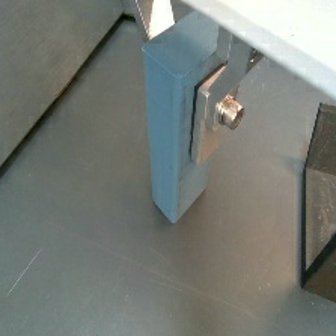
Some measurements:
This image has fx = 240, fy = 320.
The depth at the dark counter at 86,285 is 16.0 cm.
The real-world distance between point 223,320 and the dark counter at 86,285 is approximately 9.3 cm.
The estimated distance from point 196,231 to point 30,50 is 21.7 cm.
